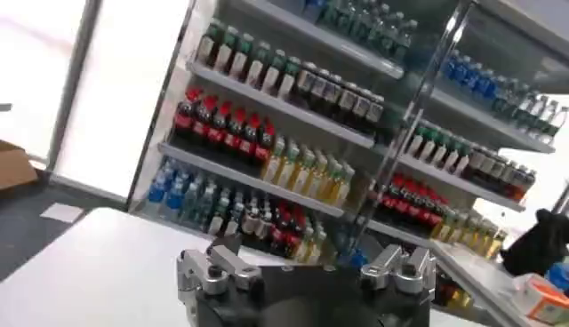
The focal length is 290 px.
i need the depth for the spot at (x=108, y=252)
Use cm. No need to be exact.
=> 43 cm
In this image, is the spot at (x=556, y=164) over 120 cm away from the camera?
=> Yes
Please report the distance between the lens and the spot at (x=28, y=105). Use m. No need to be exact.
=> 1.68 m
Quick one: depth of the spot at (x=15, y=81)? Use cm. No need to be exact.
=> 164 cm
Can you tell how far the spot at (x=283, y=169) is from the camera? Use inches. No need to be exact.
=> 52 in
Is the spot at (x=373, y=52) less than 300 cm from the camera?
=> Yes
